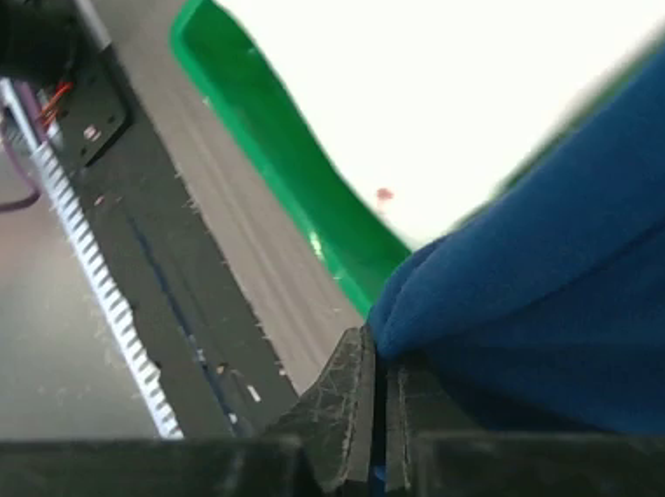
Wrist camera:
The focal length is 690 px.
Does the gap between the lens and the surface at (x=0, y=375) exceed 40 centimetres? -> Yes.
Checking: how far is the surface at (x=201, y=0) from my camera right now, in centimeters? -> 43.1 centimetres.
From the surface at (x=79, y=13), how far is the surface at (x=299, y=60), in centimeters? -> 28.9 centimetres.
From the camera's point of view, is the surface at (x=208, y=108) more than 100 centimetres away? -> No.
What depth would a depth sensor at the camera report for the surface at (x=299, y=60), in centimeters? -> 36.3 centimetres.
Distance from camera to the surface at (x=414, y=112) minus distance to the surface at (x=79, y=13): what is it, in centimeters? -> -22.8 centimetres.
